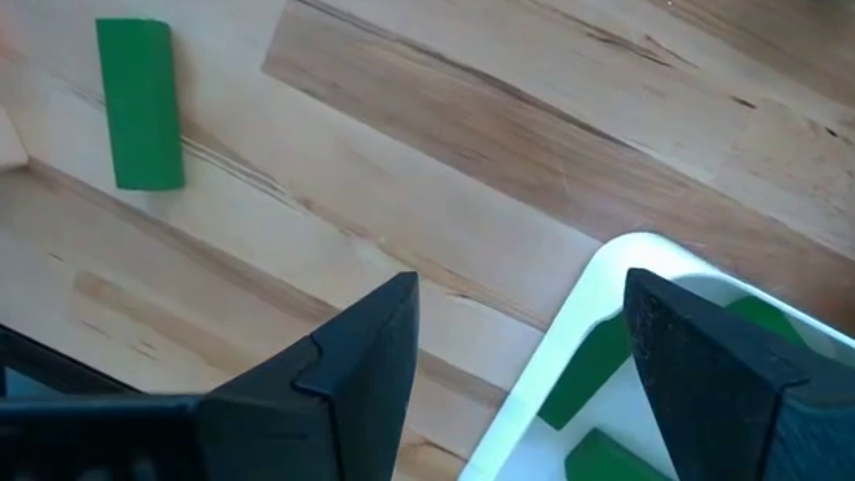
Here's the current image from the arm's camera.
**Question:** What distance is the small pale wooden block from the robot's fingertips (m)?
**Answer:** 0.268 m

